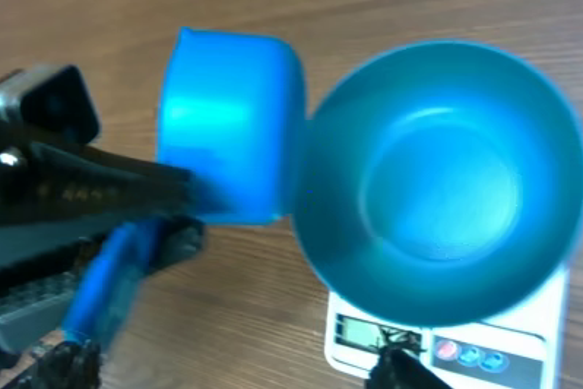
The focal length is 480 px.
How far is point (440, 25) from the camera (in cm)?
38.2
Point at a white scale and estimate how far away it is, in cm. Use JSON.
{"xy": [494, 357], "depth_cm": 31.4}
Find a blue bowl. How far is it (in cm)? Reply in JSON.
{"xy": [444, 193], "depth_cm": 32.8}
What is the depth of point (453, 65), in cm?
28.8
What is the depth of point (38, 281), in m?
0.171
